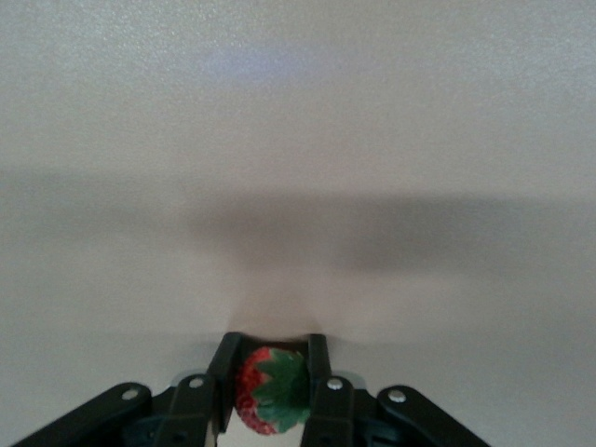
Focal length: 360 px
<question>Not the pixel distance, the real one: how far is the spot at [204, 79] from the strawberry located at [271, 389]?</question>
<answer>Approx. 4.5 inches.</answer>
<question>What depth would a depth sensor at the camera report for the spot at [50, 170]?</question>
<answer>Approx. 5.2 inches.</answer>
<question>Taking the spot at [83, 14] as the reference, how far behind it is the spot at [533, 414] in depth?</question>
<answer>Approx. 1.5 inches.</answer>
<question>What distance is the strawberry located at [271, 389] from the camera at?</question>
<answer>Approx. 5.2 inches.</answer>
